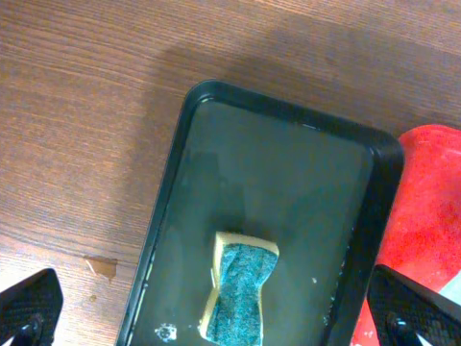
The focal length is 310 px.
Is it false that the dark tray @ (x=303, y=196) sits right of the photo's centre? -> no
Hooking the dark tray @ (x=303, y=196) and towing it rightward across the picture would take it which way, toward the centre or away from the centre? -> away from the centre
